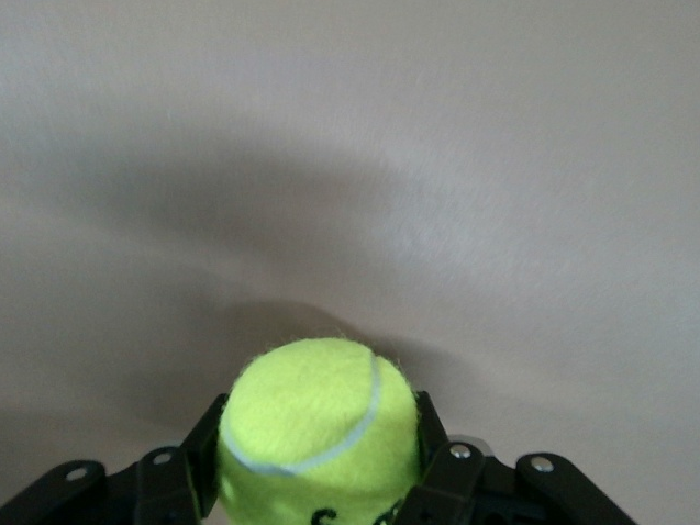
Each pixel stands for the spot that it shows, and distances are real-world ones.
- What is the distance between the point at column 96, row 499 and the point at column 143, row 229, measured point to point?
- 99 millimeters
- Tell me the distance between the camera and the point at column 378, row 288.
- 177 millimeters
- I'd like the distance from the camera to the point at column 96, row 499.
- 104 millimeters
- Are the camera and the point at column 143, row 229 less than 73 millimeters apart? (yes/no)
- no
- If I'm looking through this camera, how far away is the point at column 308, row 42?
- 165 millimeters
